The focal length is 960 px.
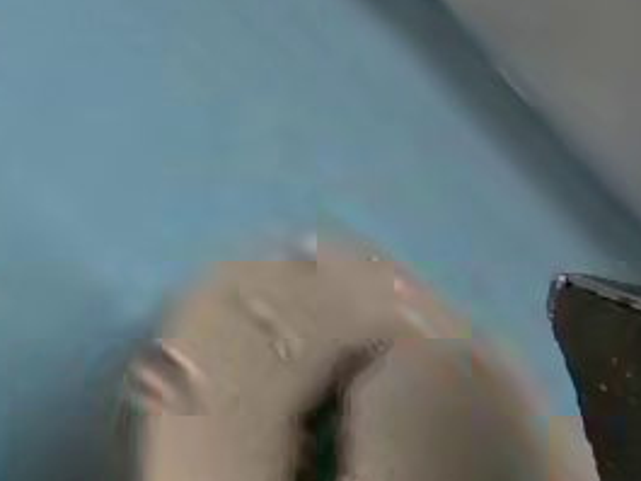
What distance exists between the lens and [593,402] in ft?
0.34

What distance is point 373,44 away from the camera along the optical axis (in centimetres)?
33.2

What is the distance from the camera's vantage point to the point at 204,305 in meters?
0.10

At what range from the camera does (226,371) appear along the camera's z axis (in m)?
0.10

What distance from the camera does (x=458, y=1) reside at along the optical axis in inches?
17.78

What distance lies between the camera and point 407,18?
38.4cm

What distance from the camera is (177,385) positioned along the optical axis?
0.09m
